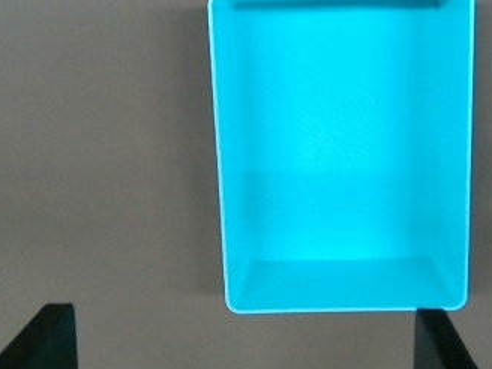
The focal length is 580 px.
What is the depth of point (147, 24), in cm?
62.7
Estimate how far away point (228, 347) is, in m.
0.69
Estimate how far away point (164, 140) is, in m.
0.65
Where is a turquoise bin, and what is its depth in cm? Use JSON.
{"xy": [342, 81], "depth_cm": 63.1}
